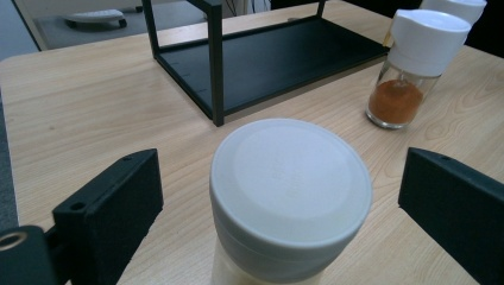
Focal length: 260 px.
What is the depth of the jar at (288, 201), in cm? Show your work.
Actual span ≈ 6.6 cm
Opposite edges: (212, 201), (371, 201)
Apparent span = 371 − 212 = 159 px
Depth = focal length × actual span / apparent span = 260 × 6.6 / 159 = 10.8 cm
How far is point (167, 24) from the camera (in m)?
2.217
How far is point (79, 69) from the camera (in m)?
0.429
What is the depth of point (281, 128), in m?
0.134
